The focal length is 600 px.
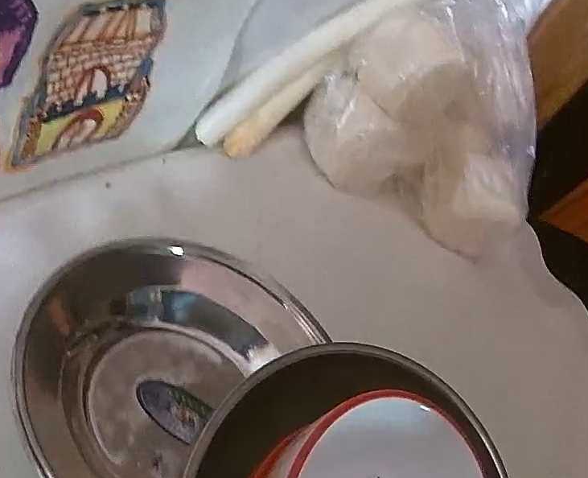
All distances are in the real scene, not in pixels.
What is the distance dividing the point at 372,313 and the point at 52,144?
228 millimetres

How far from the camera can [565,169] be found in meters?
0.856

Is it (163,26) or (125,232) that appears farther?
(125,232)

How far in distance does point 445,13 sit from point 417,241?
0.608 feet

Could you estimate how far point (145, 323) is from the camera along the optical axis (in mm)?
276

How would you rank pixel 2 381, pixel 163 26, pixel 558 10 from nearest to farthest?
pixel 2 381
pixel 163 26
pixel 558 10

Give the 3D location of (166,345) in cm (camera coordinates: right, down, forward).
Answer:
(-6.1, 5.0, 27.9)

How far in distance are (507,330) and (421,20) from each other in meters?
0.257

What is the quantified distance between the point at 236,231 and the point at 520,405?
0.838ft

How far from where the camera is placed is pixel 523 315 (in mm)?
520

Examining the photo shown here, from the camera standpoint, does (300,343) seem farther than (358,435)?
Yes

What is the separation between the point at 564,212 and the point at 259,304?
0.809 m

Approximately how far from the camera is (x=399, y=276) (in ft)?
1.460

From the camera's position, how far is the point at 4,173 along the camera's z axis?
28.1 cm

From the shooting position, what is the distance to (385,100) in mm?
419

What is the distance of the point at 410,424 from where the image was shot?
17.5 cm

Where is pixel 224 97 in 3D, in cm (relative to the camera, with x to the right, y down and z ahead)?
(-4.5, -9.7, 40.3)

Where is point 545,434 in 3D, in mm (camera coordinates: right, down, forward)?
(206, 143, 431)

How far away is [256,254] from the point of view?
37.2 cm

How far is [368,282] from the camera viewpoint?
41.7 cm

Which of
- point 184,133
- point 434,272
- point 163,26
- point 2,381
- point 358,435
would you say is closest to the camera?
point 358,435

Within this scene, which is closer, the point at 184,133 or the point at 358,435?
the point at 358,435

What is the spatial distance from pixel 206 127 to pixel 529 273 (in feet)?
1.183
